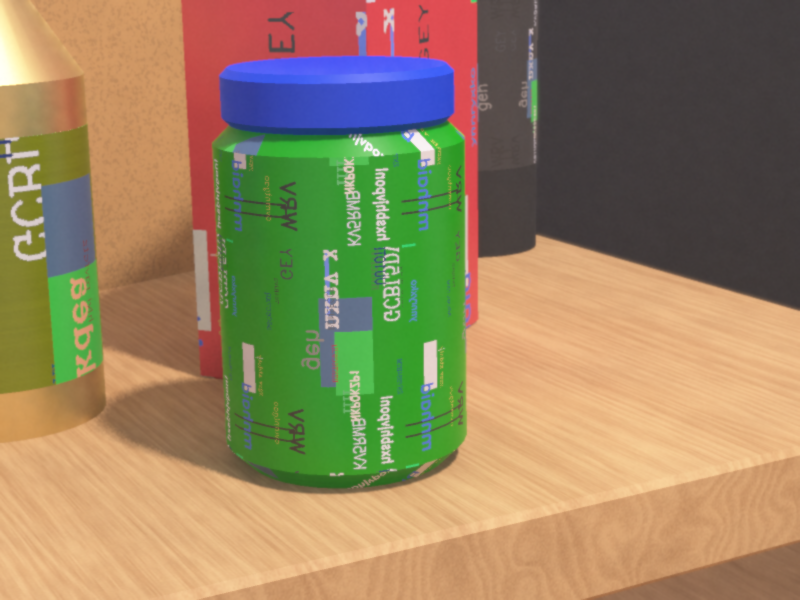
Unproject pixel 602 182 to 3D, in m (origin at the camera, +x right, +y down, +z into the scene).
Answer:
(0.428, -0.248, 3.113)

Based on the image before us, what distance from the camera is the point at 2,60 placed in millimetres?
415

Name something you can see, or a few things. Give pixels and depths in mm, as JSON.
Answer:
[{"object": "jar", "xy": [341, 268], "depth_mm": 372}]

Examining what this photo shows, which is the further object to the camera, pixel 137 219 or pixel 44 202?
pixel 137 219

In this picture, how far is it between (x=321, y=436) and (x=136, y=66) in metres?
0.284

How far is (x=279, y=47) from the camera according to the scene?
0.456 metres

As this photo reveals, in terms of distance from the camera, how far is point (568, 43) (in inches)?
120.35

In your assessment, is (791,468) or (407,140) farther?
(791,468)

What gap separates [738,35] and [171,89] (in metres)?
2.528

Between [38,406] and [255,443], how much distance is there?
0.081 meters

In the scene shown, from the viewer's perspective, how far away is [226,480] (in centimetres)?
40.0

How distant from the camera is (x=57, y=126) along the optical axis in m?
0.426

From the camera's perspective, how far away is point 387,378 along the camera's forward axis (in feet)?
1.252

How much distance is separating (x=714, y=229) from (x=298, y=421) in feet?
9.195

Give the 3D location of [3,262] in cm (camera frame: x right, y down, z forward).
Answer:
(-11.4, -1.1, 42.2)

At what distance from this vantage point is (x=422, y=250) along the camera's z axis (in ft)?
1.245

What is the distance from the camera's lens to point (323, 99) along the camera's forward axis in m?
0.365

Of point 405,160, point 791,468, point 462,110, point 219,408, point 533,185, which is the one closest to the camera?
point 405,160
